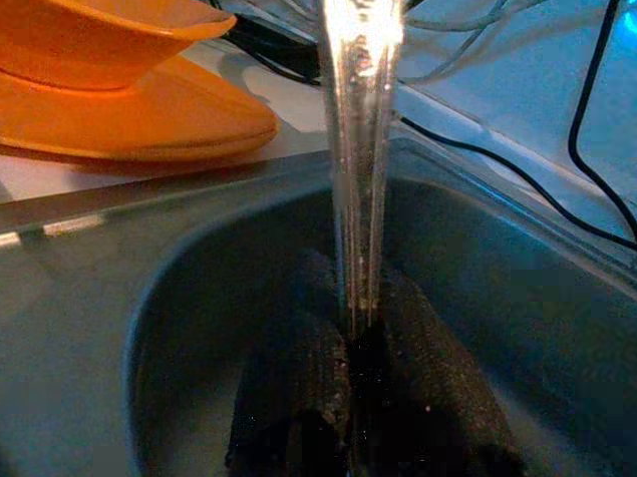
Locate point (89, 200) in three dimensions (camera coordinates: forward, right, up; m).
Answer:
(0.168, -0.097, 0.016)

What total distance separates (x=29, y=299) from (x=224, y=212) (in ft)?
0.304

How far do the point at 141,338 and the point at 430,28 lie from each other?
0.416 meters

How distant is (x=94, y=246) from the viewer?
151 millimetres

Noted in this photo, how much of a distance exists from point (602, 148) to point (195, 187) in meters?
0.360

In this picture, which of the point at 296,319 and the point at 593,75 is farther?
the point at 593,75

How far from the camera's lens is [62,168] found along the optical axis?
0.178 m

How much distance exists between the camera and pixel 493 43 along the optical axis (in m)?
0.387

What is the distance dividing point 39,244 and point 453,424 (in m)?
0.148

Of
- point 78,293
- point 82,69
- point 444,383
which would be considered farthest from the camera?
point 82,69

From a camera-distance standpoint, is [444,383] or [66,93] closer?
[444,383]

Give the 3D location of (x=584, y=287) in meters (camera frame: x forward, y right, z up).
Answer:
(0.319, 0.211, -0.039)

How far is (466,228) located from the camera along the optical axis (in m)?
0.351

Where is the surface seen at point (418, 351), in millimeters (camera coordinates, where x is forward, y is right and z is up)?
(63, 15, -18)

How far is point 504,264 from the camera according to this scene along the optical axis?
0.345m

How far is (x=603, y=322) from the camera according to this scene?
315mm

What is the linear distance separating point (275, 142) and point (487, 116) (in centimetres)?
25.0

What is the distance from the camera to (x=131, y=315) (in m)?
0.133

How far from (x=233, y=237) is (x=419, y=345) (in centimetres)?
15.8

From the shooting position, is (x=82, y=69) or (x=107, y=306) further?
(x=82, y=69)

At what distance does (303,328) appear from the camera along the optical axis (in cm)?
6.7

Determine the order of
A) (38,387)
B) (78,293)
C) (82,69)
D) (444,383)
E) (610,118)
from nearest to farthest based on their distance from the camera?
(444,383), (38,387), (78,293), (82,69), (610,118)

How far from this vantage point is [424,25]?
416 mm
